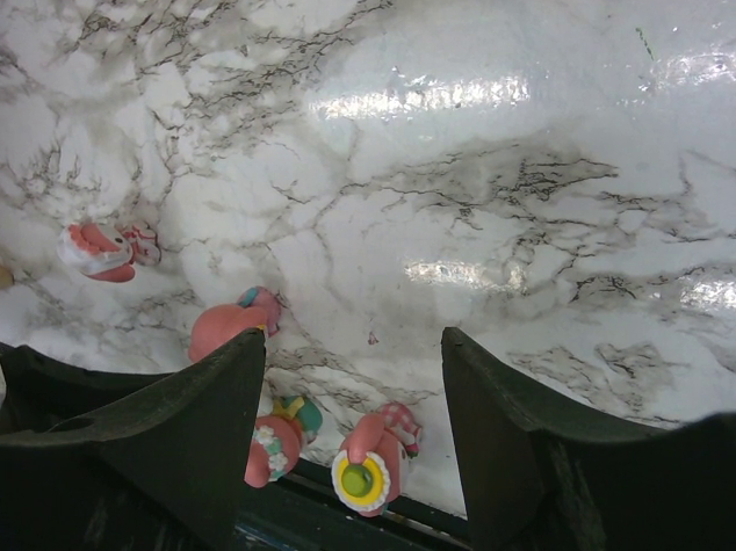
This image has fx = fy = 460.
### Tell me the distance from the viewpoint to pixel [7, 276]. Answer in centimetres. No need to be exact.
49 cm

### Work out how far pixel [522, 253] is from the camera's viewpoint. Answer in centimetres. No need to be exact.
22 cm

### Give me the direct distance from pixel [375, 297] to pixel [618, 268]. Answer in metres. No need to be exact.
0.13 m

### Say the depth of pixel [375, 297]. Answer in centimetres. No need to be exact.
26 cm

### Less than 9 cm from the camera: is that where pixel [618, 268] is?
no

